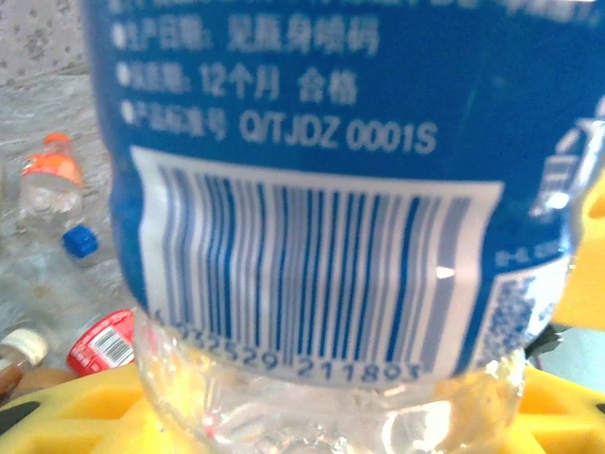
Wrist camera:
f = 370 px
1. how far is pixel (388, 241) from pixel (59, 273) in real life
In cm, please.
41.4 cm
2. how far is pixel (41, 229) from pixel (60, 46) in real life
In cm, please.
40.1 cm
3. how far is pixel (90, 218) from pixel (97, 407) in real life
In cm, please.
42.4 cm
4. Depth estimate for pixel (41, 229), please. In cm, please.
38.7 cm
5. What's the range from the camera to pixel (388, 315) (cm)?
5.5 cm
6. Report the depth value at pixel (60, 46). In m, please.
0.613 m
